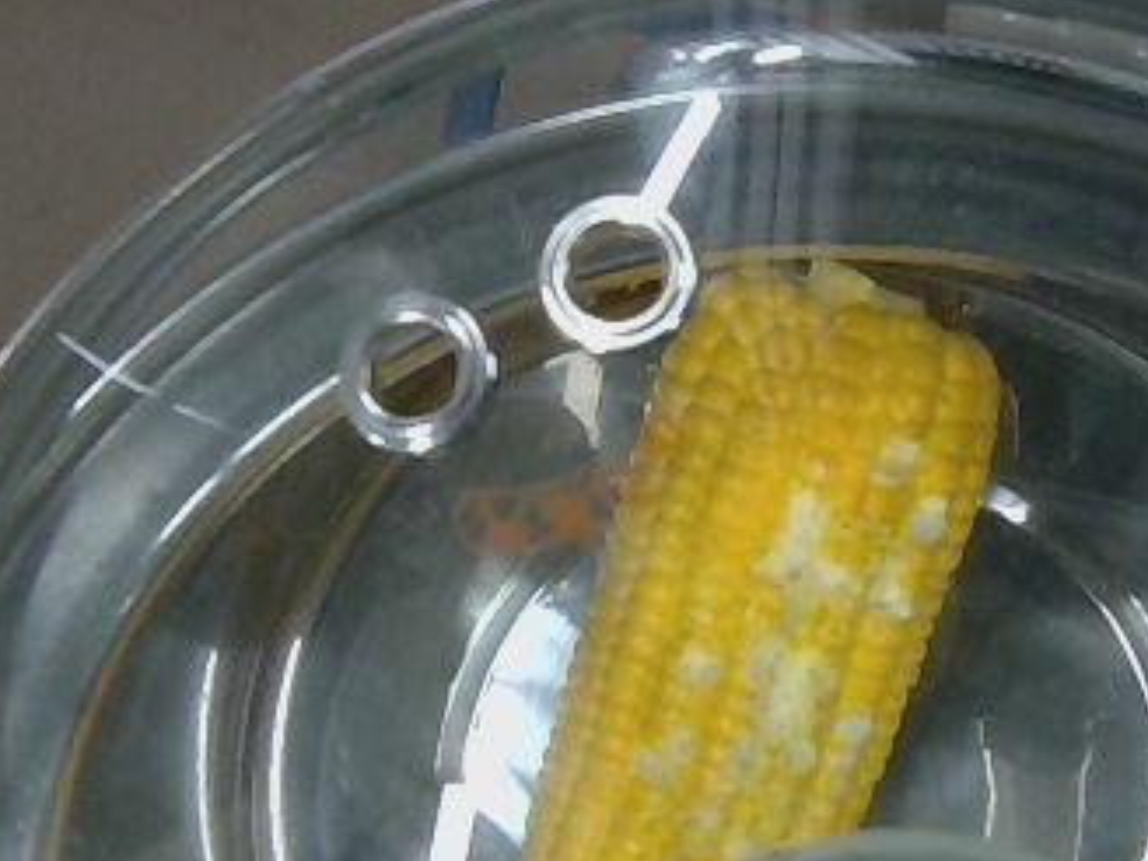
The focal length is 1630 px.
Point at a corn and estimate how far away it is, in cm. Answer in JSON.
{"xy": [810, 467], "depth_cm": 22.7}
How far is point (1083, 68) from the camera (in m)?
0.199
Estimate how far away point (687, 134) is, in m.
0.205
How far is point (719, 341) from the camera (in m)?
0.226
